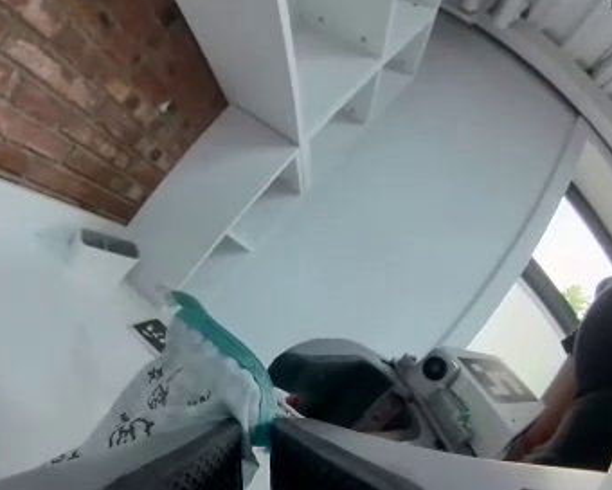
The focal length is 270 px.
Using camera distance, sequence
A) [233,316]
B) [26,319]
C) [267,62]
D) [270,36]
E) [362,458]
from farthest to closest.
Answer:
[233,316] > [267,62] > [270,36] > [26,319] > [362,458]

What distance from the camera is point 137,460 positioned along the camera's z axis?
0.054 m

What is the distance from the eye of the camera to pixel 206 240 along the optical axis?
594 millimetres

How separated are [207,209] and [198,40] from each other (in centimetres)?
36.5

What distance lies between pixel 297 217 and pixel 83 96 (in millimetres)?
729

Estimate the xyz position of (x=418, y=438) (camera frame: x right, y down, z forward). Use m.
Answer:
(0.072, 0.110, 0.136)

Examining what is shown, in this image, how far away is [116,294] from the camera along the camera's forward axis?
0.461 metres

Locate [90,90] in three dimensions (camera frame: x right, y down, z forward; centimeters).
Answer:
(-39.6, -32.1, 40.3)

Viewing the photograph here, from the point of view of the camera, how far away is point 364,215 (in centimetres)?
101.0

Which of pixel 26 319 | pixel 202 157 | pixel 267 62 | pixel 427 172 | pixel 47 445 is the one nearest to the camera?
pixel 47 445

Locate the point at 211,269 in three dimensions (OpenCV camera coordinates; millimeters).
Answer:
(-308, 76, 857)

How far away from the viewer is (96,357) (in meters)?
0.284

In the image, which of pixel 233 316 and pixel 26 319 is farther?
pixel 233 316

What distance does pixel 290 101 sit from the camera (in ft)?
1.609

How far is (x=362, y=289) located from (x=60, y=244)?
2.988ft

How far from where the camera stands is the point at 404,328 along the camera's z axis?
97.5cm

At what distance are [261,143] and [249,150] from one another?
34 mm

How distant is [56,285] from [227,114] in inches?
21.90

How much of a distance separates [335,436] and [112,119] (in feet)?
2.239

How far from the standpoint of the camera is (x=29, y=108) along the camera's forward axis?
0.312 meters

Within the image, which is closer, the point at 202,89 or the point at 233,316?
the point at 202,89

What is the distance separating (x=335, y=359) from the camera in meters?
0.171

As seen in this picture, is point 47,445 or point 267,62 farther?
point 267,62
